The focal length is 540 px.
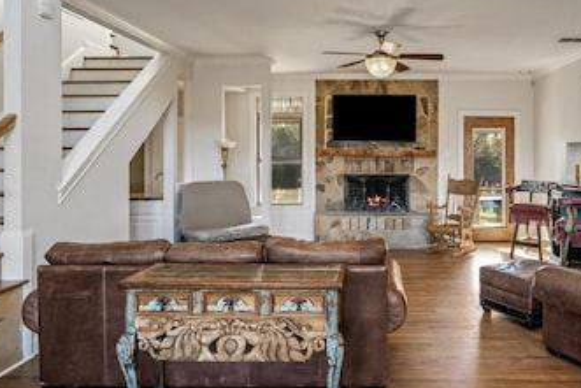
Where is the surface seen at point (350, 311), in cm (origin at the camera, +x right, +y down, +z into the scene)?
(33, 63, 294)

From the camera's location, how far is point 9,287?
11.8ft

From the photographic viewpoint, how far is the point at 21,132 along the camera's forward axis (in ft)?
12.3

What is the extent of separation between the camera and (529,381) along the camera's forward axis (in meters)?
3.06

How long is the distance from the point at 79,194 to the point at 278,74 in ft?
14.2

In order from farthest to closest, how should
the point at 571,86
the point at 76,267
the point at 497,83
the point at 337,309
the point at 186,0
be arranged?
the point at 497,83 → the point at 571,86 → the point at 186,0 → the point at 76,267 → the point at 337,309

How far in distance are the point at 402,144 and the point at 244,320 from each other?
19.5 ft

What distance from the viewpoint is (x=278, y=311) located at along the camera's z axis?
257 cm

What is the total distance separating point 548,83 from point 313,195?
375cm

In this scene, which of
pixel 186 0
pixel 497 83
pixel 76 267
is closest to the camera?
pixel 76 267

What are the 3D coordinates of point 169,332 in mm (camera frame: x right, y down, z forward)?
(-541, 634, 2665)

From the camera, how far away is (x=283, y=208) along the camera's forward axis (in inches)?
322

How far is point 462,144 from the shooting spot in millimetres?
7979

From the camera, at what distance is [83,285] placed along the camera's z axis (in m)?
3.13

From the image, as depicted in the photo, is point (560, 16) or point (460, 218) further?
point (460, 218)

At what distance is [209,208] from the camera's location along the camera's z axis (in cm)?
623

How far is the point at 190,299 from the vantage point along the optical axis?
8.61ft

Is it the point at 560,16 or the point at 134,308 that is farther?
the point at 560,16

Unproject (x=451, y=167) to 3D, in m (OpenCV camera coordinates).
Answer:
(2.48, -0.41, 8.02)

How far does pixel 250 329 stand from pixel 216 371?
64cm

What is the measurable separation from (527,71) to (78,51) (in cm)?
584

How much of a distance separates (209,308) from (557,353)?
230cm

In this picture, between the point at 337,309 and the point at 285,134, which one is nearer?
the point at 337,309
